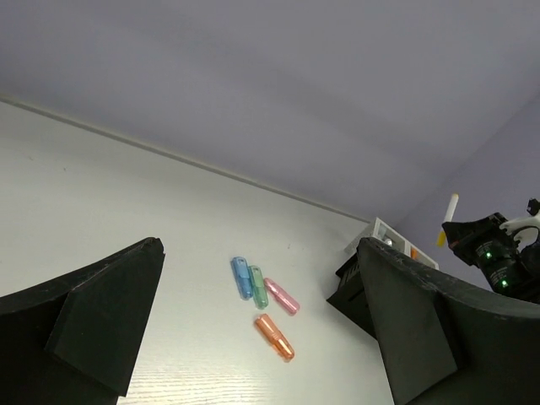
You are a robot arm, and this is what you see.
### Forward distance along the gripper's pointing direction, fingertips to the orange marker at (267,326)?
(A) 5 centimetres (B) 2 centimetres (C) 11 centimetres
(C) 11 centimetres

